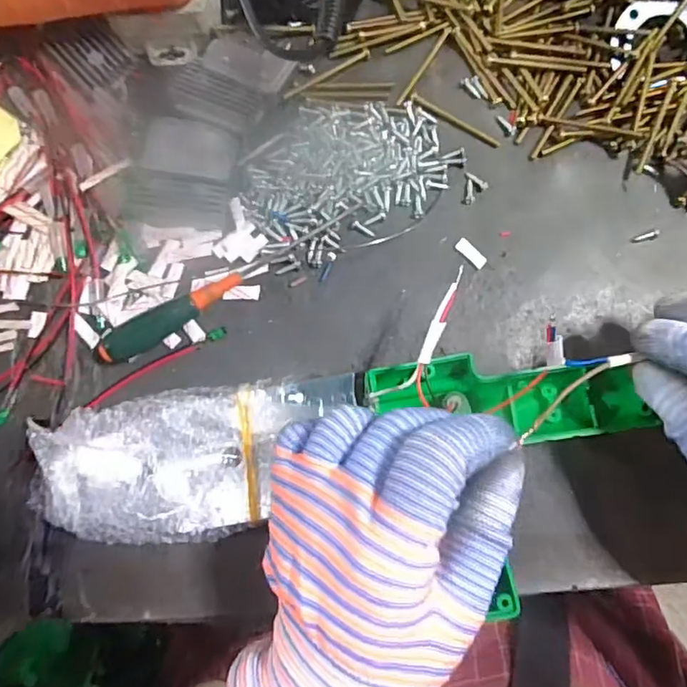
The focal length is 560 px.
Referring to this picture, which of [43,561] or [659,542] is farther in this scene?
[43,561]

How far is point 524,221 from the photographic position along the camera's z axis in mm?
298

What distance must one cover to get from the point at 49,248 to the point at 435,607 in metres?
0.266

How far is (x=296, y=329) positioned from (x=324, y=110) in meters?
0.124

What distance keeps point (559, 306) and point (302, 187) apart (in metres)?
0.155

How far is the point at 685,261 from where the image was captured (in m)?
0.290

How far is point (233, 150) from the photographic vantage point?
1.006ft

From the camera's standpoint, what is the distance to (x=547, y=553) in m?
0.277

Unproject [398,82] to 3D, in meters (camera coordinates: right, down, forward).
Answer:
(0.033, -0.151, 0.311)

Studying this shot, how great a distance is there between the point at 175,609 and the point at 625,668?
0.888ft

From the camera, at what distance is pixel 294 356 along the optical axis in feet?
0.982

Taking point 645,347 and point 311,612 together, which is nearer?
point 311,612

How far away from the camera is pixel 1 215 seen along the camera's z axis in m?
0.315

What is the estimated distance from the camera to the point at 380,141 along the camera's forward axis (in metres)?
0.304

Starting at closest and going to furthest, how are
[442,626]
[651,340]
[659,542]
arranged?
[442,626]
[651,340]
[659,542]

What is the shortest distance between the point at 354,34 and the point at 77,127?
0.163 m

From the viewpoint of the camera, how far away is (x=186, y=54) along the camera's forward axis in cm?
32.1

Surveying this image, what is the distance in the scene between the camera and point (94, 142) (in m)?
0.315

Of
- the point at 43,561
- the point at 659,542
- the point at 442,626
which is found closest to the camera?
the point at 442,626

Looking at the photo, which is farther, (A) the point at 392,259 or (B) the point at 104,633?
(B) the point at 104,633

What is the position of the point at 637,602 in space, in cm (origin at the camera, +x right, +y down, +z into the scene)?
(20.2, 17.6, 37.0)

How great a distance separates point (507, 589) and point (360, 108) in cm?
25.8

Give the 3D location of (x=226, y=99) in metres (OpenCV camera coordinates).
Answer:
(-0.063, -0.133, 0.304)
